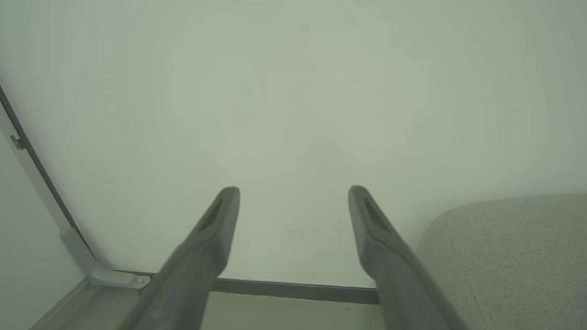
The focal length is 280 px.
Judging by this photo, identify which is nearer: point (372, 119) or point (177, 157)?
point (372, 119)

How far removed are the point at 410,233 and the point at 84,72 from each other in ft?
2.442

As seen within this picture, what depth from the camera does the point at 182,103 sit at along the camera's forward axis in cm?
55.5

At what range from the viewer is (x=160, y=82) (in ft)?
1.801

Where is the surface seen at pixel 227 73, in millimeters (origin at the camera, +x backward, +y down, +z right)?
(-507, -161, -119)

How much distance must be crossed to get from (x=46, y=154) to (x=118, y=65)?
38.1 centimetres

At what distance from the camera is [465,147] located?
446 mm

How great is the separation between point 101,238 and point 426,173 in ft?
2.939

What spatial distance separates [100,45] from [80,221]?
21.20 inches

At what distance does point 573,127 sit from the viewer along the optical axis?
38.9cm

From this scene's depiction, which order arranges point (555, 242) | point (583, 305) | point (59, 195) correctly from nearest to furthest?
1. point (583, 305)
2. point (555, 242)
3. point (59, 195)

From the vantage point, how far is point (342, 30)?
429 millimetres

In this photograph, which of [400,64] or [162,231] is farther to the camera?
[162,231]

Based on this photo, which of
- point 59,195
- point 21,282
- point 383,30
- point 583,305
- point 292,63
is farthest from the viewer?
point 59,195

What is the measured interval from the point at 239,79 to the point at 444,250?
0.427 meters

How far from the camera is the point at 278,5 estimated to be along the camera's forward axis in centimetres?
44.0

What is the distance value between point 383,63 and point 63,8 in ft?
1.961

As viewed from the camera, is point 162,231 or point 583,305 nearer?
point 583,305

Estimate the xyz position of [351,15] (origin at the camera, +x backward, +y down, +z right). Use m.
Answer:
(-0.419, -0.219, 0.084)

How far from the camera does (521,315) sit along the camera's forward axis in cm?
23.0

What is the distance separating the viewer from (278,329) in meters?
0.635

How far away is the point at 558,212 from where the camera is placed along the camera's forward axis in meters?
0.331

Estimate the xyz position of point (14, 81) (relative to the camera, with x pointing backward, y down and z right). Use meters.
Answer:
(-0.646, -0.195, -0.647)
